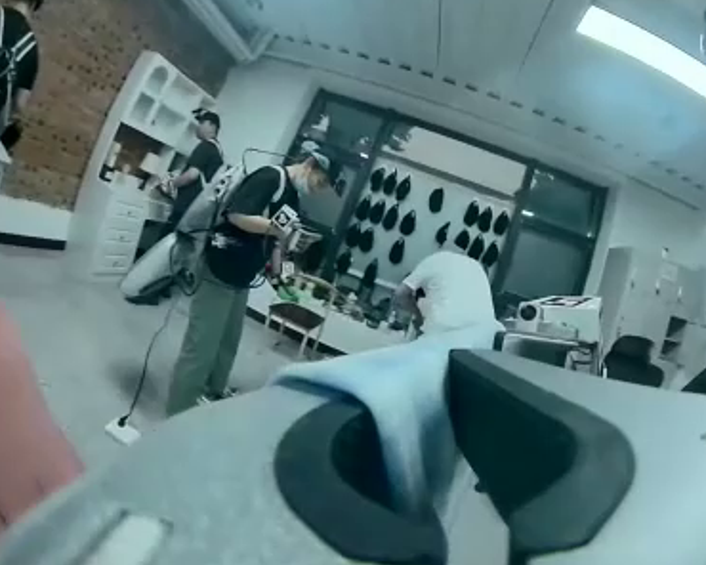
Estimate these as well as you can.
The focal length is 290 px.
The actual distance between point column 300, row 121 and point column 621, row 210 is close to 3.7 m.
In this image, the depth of point column 634, row 272 is roughly 1.7 m.
As the crow flies, point column 697, row 319 to point column 579, row 291 is 1.2 m.
From the lens, point column 283, row 146 is about 3.0 m away.
Between point column 283, row 146 and point column 571, row 163, the distance is 3.1 m.
From the lens, point column 621, row 210 is about 2.0 m away.
Point column 571, row 163 is at a depth of 2.2 m.
Point column 300, row 121 has a depth from the camera of 3.1 m.
